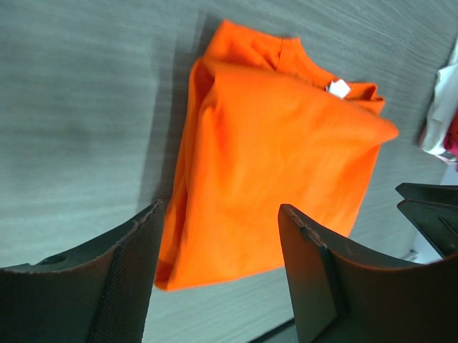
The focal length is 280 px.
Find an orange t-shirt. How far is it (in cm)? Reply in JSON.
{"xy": [269, 141], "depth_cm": 21.6}
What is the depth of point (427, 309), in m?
0.047
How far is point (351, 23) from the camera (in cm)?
26.9
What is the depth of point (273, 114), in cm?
20.7
